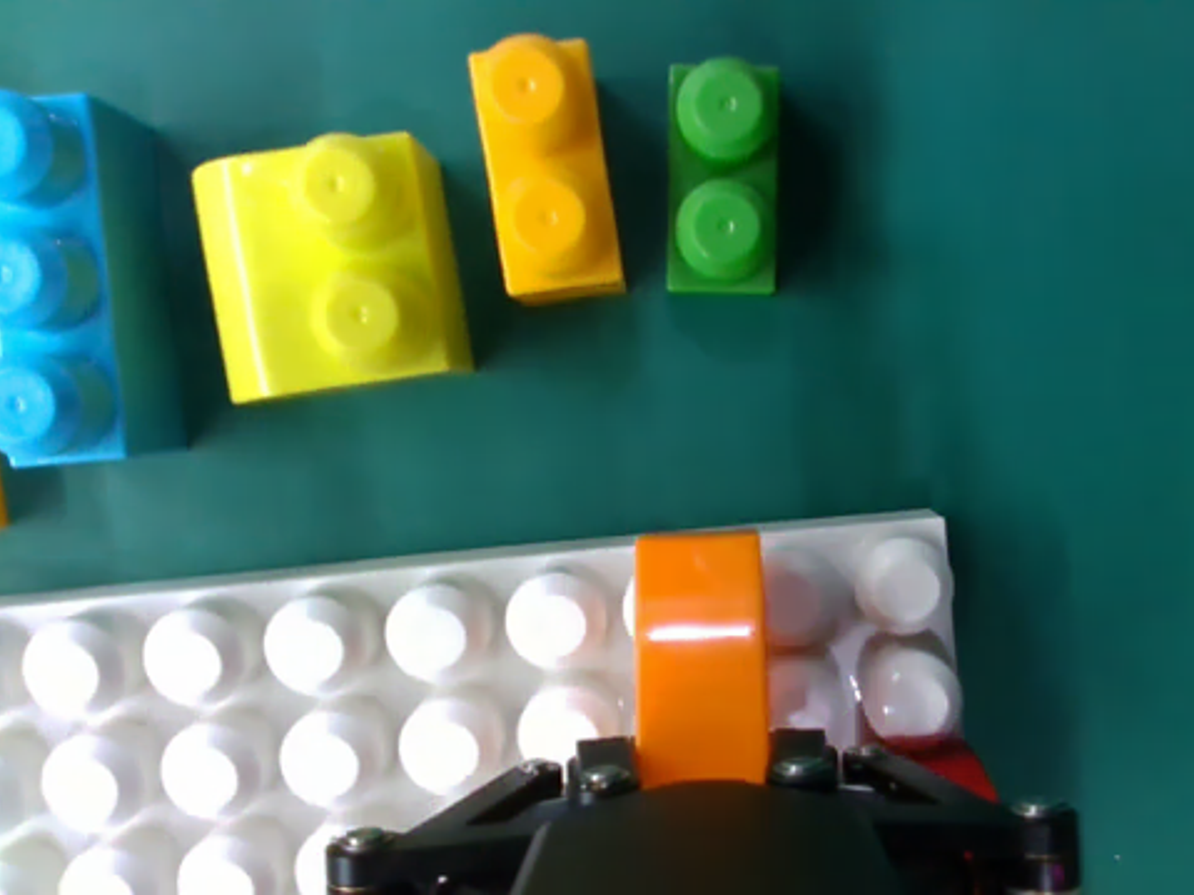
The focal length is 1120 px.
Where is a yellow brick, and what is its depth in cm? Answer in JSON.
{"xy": [325, 230], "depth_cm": 28.1}
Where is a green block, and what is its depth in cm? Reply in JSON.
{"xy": [724, 88], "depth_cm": 29.8}
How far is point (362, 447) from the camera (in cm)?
33.8
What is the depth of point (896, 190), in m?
0.340
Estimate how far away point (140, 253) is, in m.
0.316
